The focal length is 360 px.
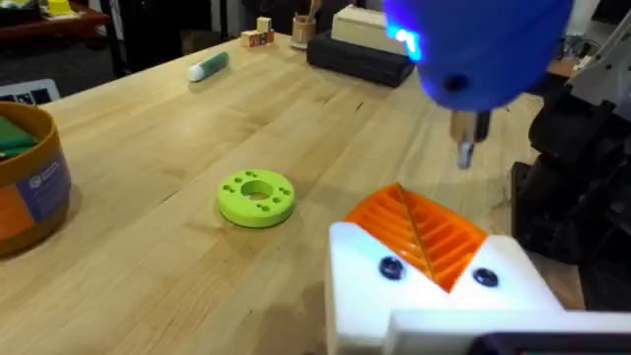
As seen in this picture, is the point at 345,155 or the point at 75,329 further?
the point at 345,155

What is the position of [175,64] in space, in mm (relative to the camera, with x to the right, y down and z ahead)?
(-292, -249, 767)

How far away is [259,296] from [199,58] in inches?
25.63

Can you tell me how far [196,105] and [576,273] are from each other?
0.589 metres

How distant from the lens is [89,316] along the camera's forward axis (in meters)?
0.293

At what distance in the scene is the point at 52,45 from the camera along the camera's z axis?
3208mm

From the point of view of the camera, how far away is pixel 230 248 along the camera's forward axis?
368 mm

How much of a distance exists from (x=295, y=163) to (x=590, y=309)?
0.367 m

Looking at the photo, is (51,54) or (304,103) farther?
(51,54)

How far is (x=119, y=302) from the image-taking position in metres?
0.306

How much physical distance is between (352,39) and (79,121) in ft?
1.866

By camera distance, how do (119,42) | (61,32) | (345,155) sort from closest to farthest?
1. (345,155)
2. (61,32)
3. (119,42)

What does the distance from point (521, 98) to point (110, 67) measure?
309.4 cm

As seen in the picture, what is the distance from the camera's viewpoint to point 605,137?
348 mm

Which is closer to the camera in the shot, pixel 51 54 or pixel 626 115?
pixel 626 115

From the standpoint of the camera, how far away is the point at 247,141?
1.783 ft

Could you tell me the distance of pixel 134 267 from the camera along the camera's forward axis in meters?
0.335

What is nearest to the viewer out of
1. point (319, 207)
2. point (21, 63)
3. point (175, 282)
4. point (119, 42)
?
point (175, 282)

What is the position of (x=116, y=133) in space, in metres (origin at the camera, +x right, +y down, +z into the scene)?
(-0.284, -0.069, 0.520)

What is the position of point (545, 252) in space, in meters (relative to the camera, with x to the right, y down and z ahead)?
(0.263, 0.081, 0.405)

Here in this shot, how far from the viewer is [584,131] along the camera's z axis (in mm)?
352

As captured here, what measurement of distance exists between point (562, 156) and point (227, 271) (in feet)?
1.172

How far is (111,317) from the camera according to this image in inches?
11.58
